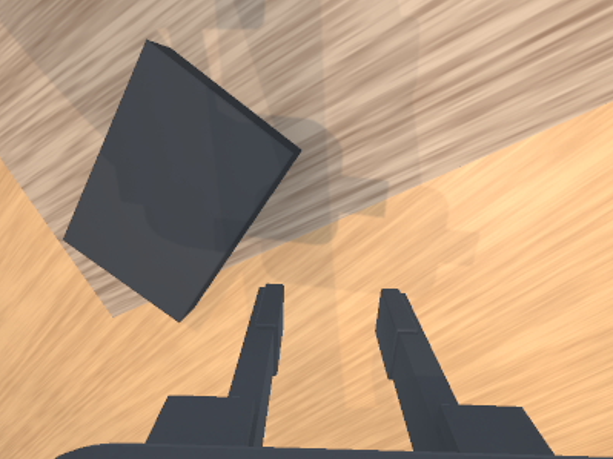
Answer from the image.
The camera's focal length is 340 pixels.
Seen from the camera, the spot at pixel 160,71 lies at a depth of 181 millimetres.
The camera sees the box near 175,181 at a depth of 198 millimetres.
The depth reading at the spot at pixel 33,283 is 274 millimetres.
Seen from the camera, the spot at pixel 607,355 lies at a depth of 200 millimetres.
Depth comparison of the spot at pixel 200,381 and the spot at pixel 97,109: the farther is the spot at pixel 200,381.
